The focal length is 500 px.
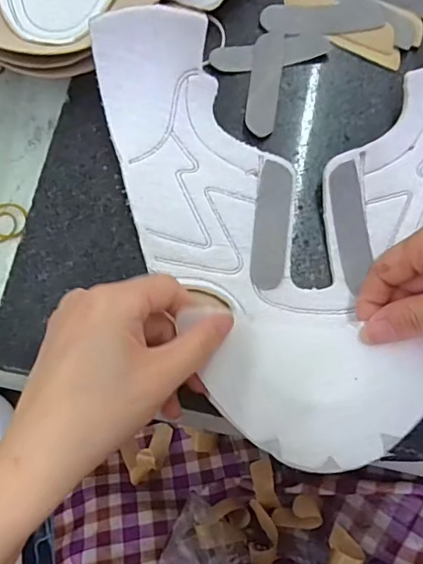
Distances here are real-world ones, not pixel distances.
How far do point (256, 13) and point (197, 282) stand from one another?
0.201 meters

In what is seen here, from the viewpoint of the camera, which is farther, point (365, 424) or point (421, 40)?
point (421, 40)

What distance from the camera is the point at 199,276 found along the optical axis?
0.298 m

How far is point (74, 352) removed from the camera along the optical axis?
0.687ft

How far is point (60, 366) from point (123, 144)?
16.2 cm

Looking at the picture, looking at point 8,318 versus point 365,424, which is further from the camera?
point 8,318

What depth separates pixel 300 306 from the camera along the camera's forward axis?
0.962ft

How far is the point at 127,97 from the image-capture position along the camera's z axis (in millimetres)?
317

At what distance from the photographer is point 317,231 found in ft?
1.028

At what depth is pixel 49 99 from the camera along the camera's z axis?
36.3 cm

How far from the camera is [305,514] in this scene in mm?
389

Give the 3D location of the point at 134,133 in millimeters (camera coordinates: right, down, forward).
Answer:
(-48, -93, 318)

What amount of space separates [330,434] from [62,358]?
13.8cm

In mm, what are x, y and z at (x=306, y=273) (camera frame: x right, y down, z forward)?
(58, -5, 305)

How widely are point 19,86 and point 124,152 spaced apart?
113 mm

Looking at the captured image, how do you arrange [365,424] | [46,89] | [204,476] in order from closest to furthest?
[365,424] < [46,89] < [204,476]

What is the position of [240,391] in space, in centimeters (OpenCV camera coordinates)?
(1.5, 5.7, 25.7)

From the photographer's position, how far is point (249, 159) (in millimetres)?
322

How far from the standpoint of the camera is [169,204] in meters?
0.313

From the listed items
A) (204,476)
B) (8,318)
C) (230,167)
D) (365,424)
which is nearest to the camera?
(365,424)

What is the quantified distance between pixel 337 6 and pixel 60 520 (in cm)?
49.5

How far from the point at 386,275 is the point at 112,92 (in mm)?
196

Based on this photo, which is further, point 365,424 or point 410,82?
point 410,82
